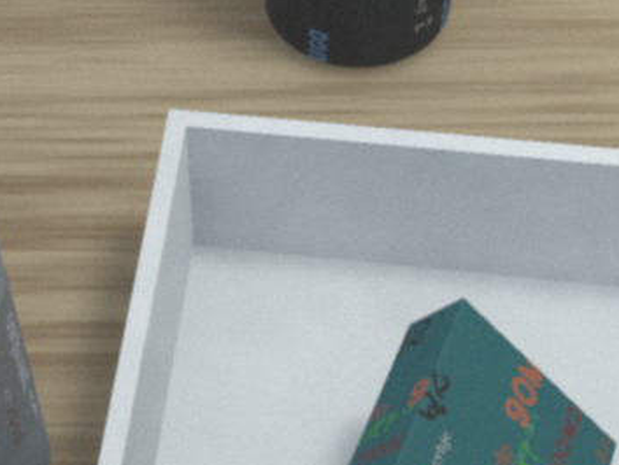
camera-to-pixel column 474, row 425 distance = 45.8 centimeters
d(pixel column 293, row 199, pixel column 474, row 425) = 12.8 centimeters
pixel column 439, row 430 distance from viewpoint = 44.8 centimeters
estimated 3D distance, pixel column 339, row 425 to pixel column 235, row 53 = 18.2 centimeters
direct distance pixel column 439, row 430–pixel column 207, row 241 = 16.1 centimeters
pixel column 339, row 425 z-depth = 53.7 centimeters
